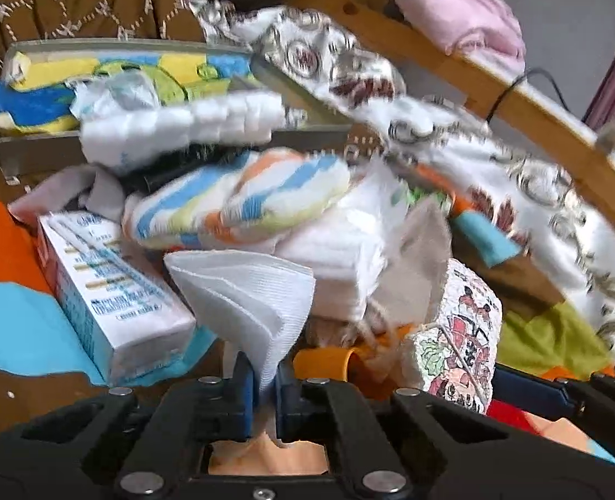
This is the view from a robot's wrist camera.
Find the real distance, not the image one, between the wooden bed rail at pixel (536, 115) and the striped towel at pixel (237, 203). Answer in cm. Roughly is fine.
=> About 55 centimetres, straight-line.
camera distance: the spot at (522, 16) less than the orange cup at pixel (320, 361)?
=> No.
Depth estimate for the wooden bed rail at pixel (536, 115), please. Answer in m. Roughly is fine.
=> That's 0.54 metres.
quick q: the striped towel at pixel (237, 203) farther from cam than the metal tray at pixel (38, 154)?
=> No.
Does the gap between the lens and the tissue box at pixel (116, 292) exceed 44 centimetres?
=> No.
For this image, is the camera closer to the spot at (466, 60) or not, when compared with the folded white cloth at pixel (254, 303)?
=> No.
